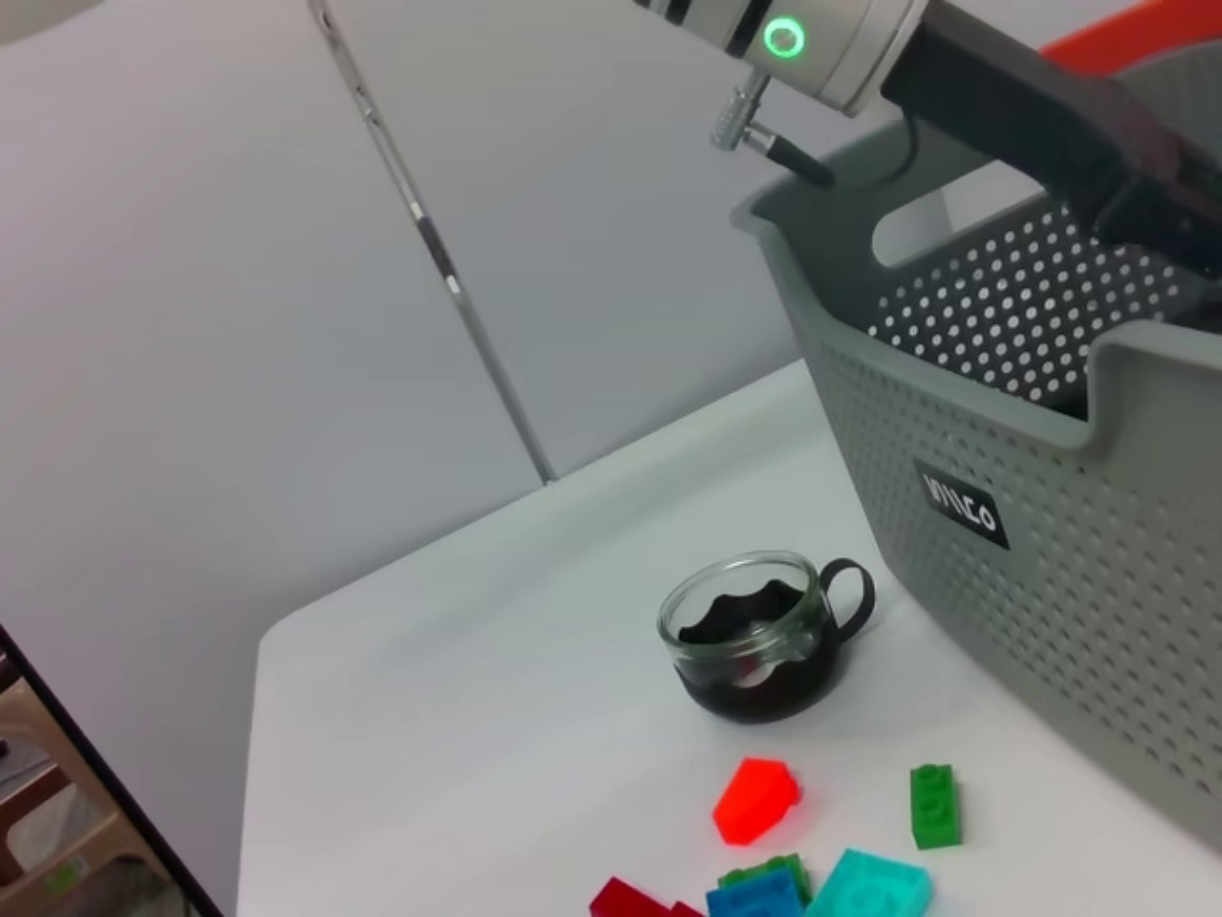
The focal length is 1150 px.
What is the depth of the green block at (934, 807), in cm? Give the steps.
Real size ≈ 3.2 cm
Opposite edges: (930, 764), (938, 846)
Size in the image = √((938 − 930)² + (846 − 764)²) = 82 px
Depth = focal length × real size ÷ size in the image = 1150 × 3.2 ÷ 82 = 44.9 cm
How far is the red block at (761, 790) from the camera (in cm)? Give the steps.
Real size ≈ 3.6 cm
Opposite edges: (722, 835), (784, 765)
Size in the image = √((784 − 722)² + (835 − 765)²) = 94 px
Depth = focal length × real size ÷ size in the image = 1150 × 3.6 ÷ 94 = 44.0 cm
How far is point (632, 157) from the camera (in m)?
0.775
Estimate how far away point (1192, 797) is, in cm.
35.8
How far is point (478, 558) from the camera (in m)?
0.773
